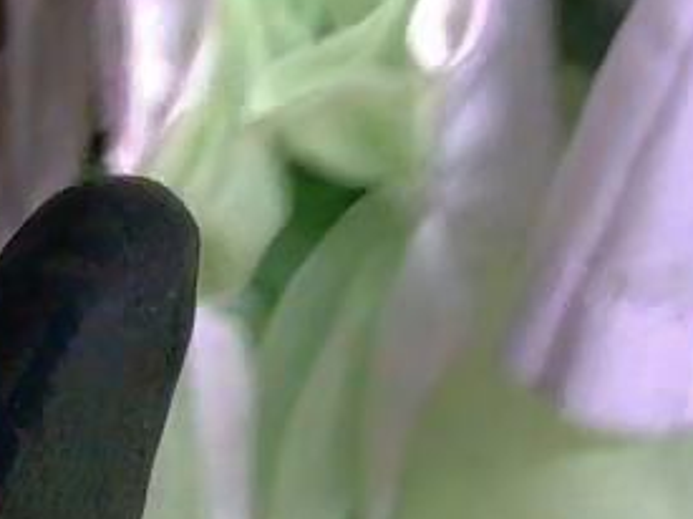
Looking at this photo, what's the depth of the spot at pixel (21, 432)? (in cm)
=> 7 centimeters.
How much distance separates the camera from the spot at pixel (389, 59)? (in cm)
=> 23 centimeters.
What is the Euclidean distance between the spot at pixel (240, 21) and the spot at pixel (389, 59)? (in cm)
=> 4 centimeters.
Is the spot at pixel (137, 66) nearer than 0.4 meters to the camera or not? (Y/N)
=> Y.
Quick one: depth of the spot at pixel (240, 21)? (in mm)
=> 239 millimeters.
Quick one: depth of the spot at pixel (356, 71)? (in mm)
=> 233 millimeters.
